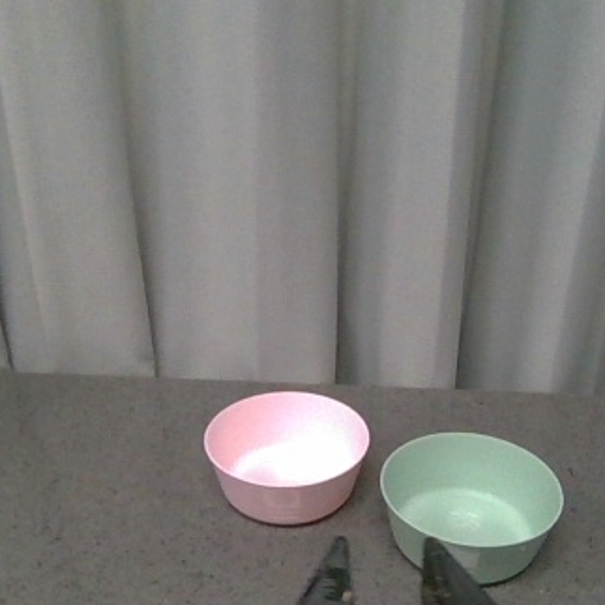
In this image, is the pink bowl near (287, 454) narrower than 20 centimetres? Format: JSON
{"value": true}
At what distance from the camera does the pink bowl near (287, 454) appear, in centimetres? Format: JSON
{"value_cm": 59.9}
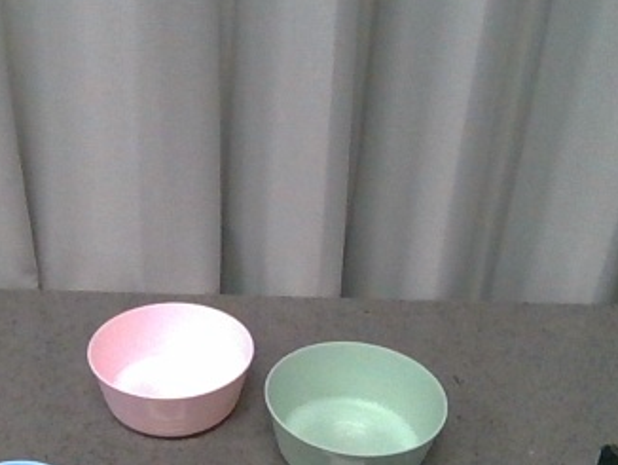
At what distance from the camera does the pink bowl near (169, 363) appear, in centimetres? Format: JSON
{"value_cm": 60.2}
